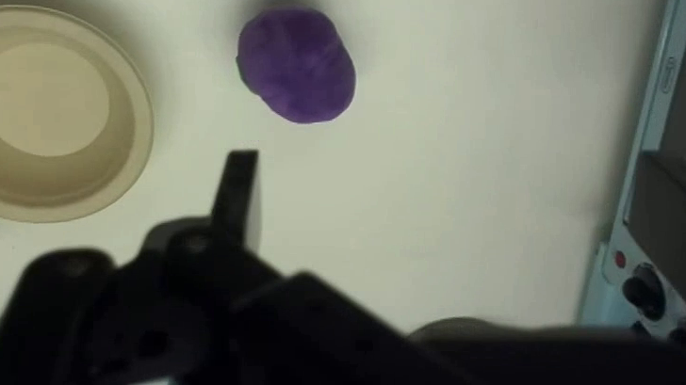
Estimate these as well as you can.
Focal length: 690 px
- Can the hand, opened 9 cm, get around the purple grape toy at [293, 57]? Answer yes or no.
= Yes.
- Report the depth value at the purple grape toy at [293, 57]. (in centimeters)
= 42.7
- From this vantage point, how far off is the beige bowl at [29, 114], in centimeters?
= 48.7
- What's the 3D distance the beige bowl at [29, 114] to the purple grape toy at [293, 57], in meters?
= 0.200
